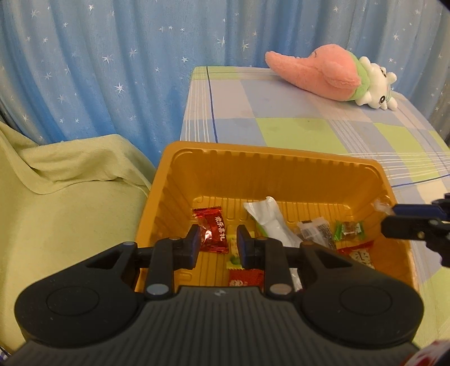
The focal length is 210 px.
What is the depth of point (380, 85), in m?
0.363
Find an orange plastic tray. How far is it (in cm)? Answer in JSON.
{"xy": [310, 186], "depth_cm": 23.7}
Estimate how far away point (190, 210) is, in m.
0.245
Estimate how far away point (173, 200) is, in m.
0.207
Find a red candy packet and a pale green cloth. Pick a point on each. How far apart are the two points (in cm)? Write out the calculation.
Red candy packet: at (210, 219), depth ~ 22.5 cm
Pale green cloth: at (72, 200), depth ~ 63.5 cm
Gap across the image ~ 53.5 cm
Depth gap = 63.5 - 22.5 = 41.0 cm
Total distance = sqrt(gap across the image**2 + depth gap**2) = sqrt(53.5**2 + 41.0**2) = 67.4 cm
